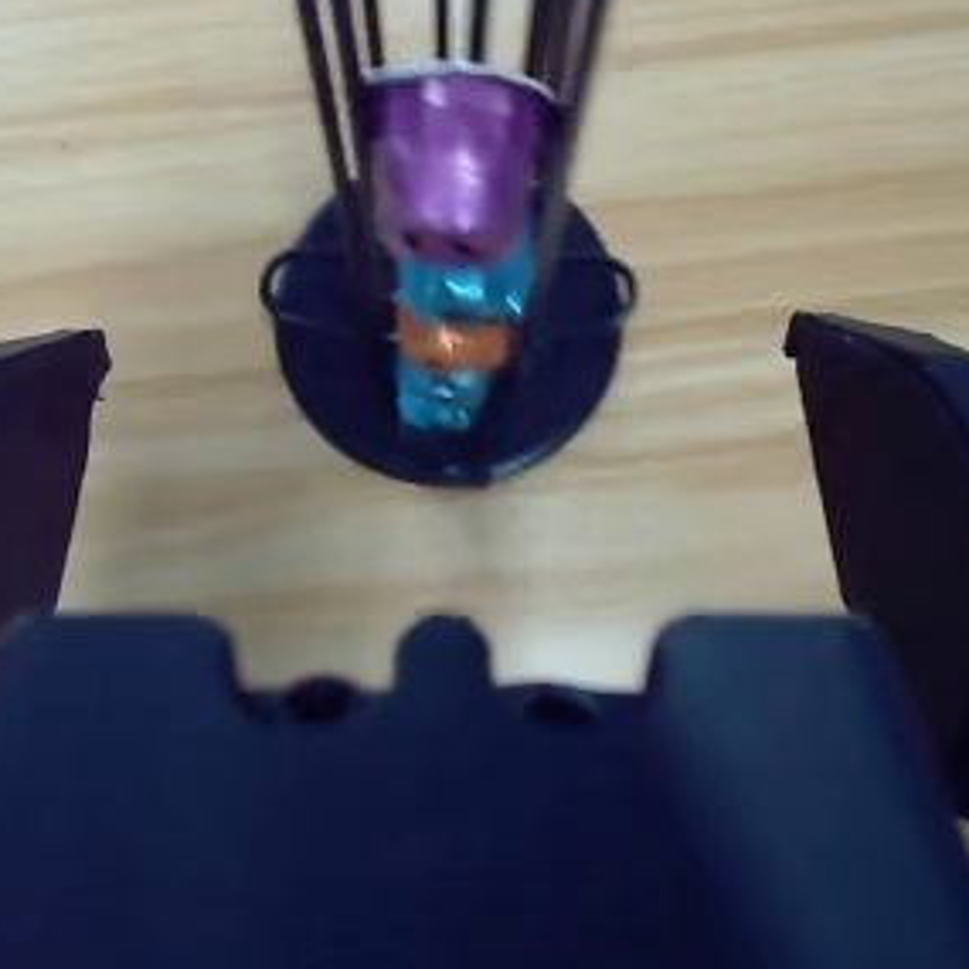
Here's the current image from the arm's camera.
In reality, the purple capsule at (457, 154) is 3 centimeters wide.
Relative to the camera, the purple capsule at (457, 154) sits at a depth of 18 centimeters.
